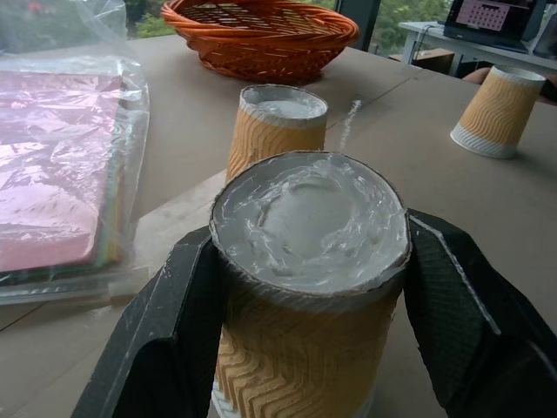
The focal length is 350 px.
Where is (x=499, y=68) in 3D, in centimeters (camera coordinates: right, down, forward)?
(22.4, -14.5, 34.7)

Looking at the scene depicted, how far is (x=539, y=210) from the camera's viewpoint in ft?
0.967

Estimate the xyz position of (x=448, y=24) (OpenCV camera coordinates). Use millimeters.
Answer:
(624, -687, 1257)

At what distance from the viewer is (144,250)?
200 mm

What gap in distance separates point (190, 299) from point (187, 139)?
0.266 meters

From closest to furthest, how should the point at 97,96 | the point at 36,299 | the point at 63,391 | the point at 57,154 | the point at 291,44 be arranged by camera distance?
the point at 63,391 < the point at 36,299 < the point at 57,154 < the point at 97,96 < the point at 291,44

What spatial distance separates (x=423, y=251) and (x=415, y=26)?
4.584 ft

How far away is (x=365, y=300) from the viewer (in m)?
0.075

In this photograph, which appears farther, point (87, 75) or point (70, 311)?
point (87, 75)

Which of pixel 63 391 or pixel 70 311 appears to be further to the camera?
pixel 70 311

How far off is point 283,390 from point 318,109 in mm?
150

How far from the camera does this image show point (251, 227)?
0.300ft

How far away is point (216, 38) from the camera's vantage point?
371mm

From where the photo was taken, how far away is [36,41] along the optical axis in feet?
1.118

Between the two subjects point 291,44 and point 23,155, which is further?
point 291,44

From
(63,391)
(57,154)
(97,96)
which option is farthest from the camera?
(97,96)

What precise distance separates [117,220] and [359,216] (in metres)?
0.155

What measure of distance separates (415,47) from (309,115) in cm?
131.0

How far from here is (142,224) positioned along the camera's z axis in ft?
0.712

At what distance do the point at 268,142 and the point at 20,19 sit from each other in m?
0.321

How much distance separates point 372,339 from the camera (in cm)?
8.7

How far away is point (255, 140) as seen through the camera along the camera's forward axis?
188mm

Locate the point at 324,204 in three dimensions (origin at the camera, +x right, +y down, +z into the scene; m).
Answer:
(0.013, -0.002, 0.098)
